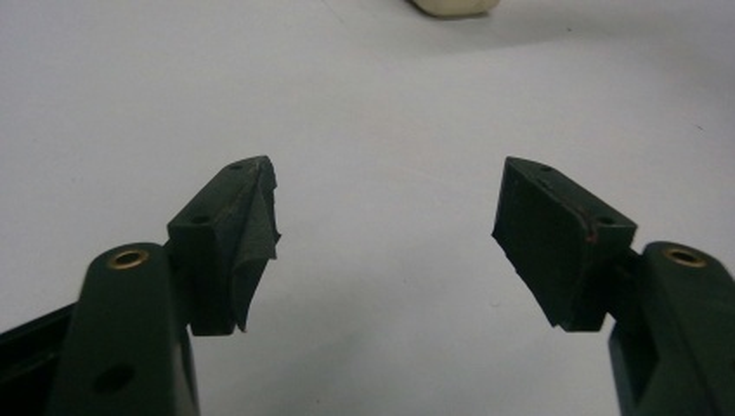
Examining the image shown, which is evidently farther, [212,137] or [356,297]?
[212,137]

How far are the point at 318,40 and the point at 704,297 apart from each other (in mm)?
257

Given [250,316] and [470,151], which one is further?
[470,151]

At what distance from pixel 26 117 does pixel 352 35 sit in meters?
0.197

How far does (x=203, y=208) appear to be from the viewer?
80mm

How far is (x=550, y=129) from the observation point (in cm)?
23.6

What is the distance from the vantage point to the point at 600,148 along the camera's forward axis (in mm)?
232

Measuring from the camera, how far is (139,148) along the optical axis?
177 millimetres

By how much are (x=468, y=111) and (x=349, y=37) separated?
106 millimetres

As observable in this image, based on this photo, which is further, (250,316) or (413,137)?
(413,137)

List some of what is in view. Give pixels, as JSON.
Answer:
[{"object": "cup", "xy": [453, 6]}]

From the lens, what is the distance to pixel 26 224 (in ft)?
0.472

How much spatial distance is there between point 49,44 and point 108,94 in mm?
61

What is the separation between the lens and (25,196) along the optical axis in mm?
152

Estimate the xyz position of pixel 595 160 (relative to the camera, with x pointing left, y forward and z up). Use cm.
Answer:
(-13.6, 22.3, 2.9)

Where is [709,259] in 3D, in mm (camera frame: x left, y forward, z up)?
(-64, 69, -9)

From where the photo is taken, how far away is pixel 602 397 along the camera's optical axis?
13.5 centimetres

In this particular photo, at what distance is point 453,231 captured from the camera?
17.3cm
